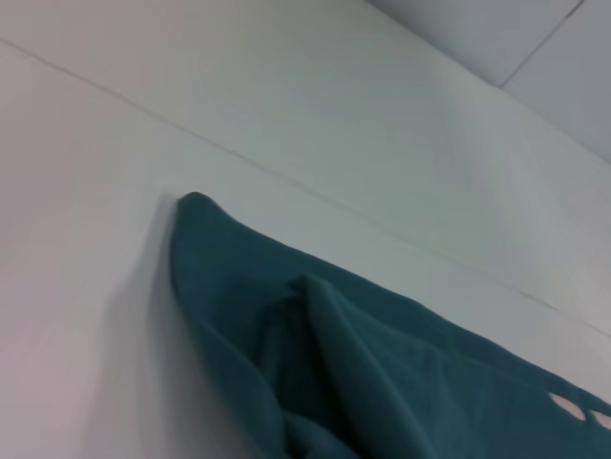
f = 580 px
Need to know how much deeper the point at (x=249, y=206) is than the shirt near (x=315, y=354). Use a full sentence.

The camera's distance to the point at (x=249, y=206) is greater than its distance to the shirt near (x=315, y=354) by 6.4cm.

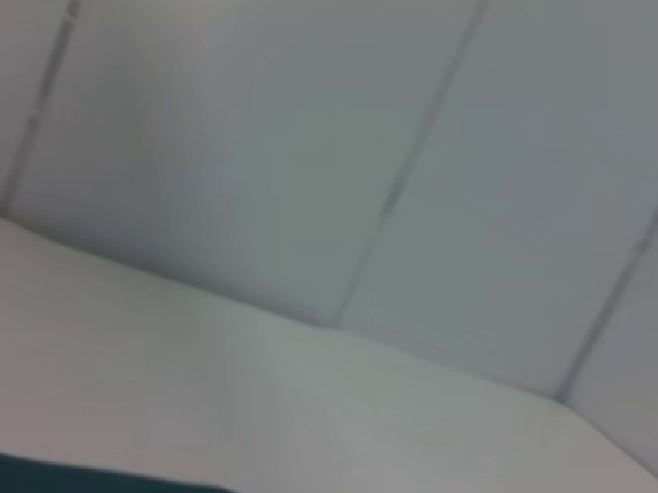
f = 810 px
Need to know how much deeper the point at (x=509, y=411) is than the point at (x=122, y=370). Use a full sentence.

The camera's distance to the point at (x=509, y=411) is greater than its distance to the point at (x=122, y=370) by 37.4cm.

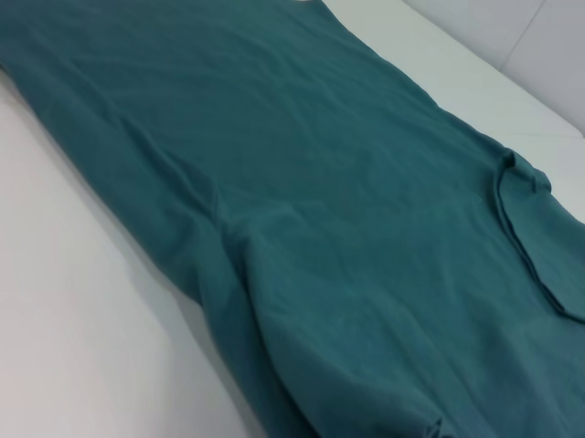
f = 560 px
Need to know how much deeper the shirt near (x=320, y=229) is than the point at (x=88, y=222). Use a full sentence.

The camera's distance to the shirt near (x=320, y=229) is greater than its distance to the point at (x=88, y=222) by 7.1cm.

